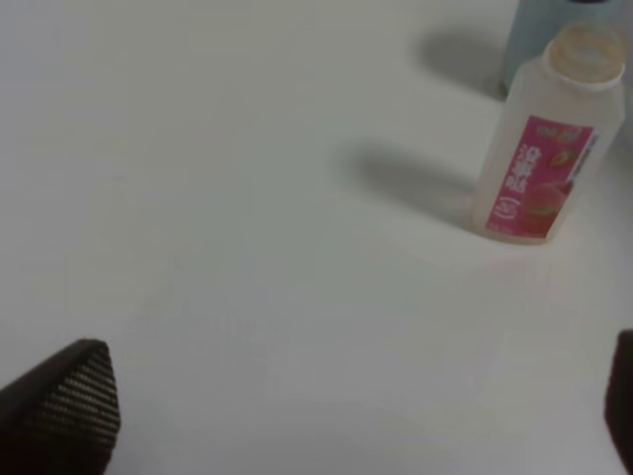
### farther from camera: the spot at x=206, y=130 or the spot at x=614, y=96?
The spot at x=206, y=130, I'd say.

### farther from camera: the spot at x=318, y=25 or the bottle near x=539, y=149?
The spot at x=318, y=25, I'd say.

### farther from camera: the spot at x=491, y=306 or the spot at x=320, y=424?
The spot at x=491, y=306, I'd say.

